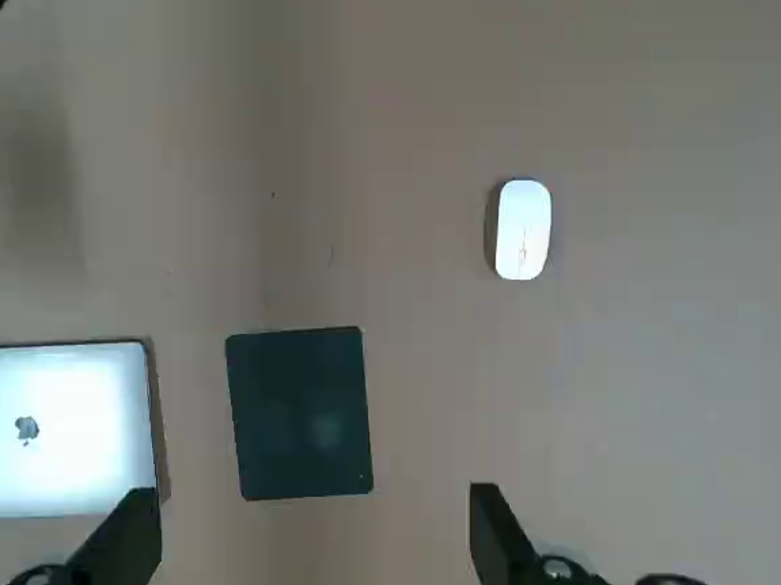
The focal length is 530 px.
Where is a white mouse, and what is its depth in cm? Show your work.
Location: (526, 200)
Opposite edges: (521, 280), (526, 180)
Size in pixels = sqrt((526 - 521)^2 + (280 - 180)^2) = 100 px
True size ≈ 11.3 cm
Distance from the camera = focal length * true size / size in pixels = 530 * 11.3 / 100 = 59.9 cm
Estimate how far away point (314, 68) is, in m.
0.593
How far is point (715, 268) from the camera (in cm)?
60.3
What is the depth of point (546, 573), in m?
0.094
